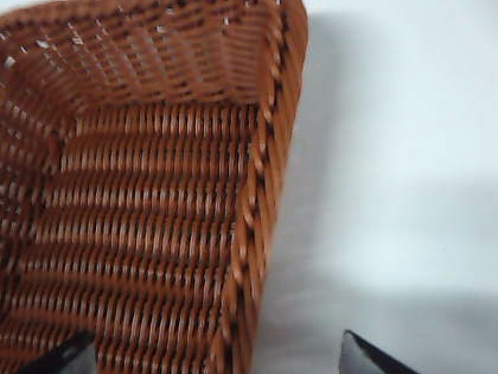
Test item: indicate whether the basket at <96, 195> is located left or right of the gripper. Left.
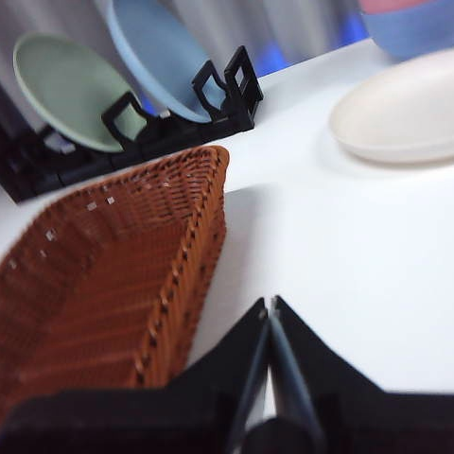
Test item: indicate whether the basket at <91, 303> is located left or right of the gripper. Left.
